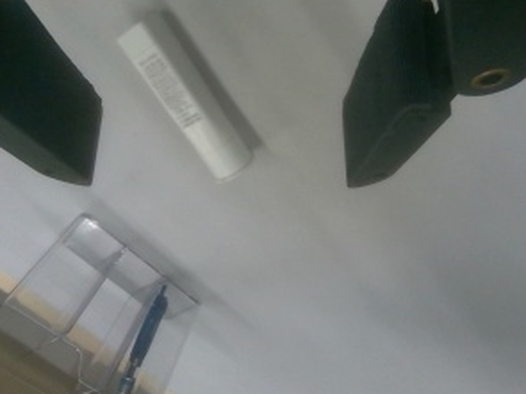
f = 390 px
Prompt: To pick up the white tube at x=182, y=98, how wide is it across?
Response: It measures about 0.025 m.

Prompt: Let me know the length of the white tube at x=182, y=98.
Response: 0.085 m or so.

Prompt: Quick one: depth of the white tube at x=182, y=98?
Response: 0.190 m.

